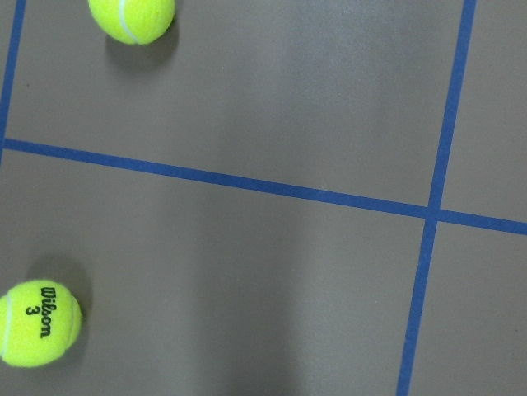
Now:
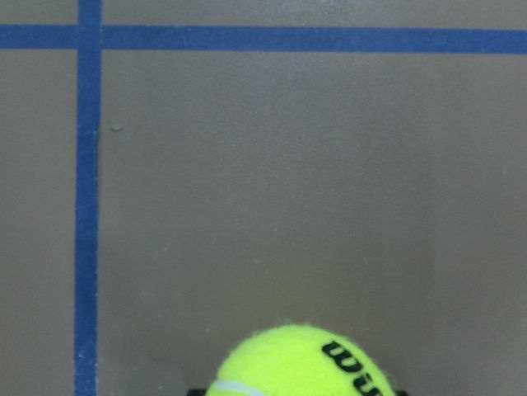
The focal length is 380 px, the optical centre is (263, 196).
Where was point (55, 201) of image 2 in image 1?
out of view
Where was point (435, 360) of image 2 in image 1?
[138, 336]
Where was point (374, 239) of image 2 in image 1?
[115, 276]
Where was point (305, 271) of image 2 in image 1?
[84, 287]
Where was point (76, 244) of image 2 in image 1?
out of view
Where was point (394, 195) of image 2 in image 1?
[125, 257]
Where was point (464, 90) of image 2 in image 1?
[160, 211]
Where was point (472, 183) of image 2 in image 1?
[160, 255]
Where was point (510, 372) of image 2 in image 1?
[172, 347]
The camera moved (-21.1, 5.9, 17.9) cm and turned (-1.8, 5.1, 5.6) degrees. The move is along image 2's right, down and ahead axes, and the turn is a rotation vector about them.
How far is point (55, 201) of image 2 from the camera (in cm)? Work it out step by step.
In image 1: out of view, so can't triangulate
Depth ≈ 16.7 cm
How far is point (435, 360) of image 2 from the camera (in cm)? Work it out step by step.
In image 1: (138, 336)
Lens distortion: small
With the camera's turn undone = (138, 336) rotated by (1.8, -5.1, -5.6) degrees = (115, 340)
Disparity in x = 115 - 435 = -320 px
Pixels from centre = 115 - 263 = -148 px
Depth = (focal length * move right - pixels from centre * move ahead) / disparity = (380 * (-21.1) - (-148) * 17.9) / (-320) = (-8018 - (-2649.2)) / (-320) = -5368.8 / (-320) = 16.8 cm
